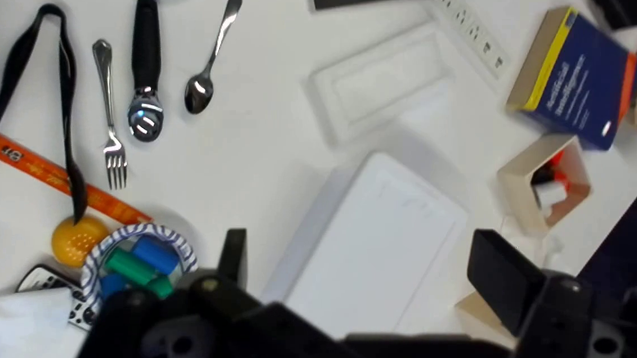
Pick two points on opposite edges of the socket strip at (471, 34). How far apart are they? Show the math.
Actual span ~ 4.8 cm
Edge pixels: (463, 41), (484, 24)
Span in pixels = sqrt((484 - 463)**2 + (41 - 24)**2) = 27 px
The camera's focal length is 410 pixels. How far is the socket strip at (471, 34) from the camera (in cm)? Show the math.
Distance from the camera = focal length * actual span / span in pixels = 410 * 4.8 / 27 = 72.9 cm
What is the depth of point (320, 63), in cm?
62.3
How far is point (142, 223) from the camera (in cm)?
56.0
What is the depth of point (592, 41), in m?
0.73
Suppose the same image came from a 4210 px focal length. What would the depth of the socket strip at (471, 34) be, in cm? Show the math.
Distance from the camera = focal length * actual span / span in pixels = 4210 * 4.8 / 27 = 748.4 cm
